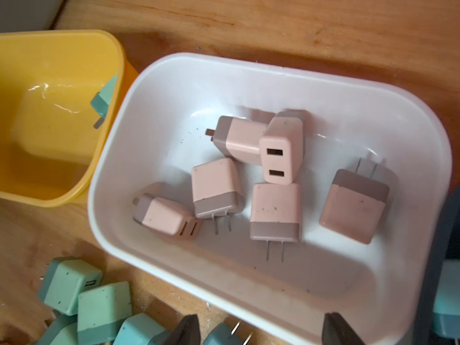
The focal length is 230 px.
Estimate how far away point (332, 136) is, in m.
0.207
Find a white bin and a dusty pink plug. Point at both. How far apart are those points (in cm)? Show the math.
White bin: at (367, 120), depth ~ 17.4 cm
Dusty pink plug: at (158, 214), depth ~ 19.2 cm
Difference in the image plane ~ 18.2 cm
Depth difference = 19.2 - 17.4 = 1.8 cm
Total distance = sqrt(difference in the image plane**2 + depth difference**2) = sqrt(18.2**2 + 1.8**2) = 18.3 cm
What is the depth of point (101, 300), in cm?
21.0
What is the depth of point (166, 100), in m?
0.221
